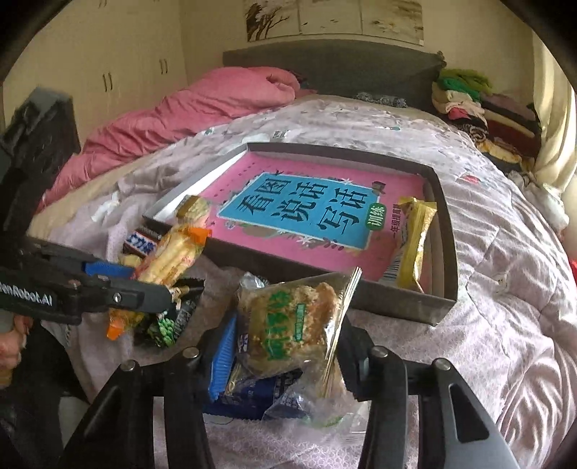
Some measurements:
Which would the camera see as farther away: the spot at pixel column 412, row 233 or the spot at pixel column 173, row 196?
spot at pixel column 173, row 196

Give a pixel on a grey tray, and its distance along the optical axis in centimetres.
column 445, row 231, 15.9 centimeters

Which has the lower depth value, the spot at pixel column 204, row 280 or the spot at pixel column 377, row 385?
spot at pixel column 377, row 385

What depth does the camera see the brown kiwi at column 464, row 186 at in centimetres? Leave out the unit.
not found

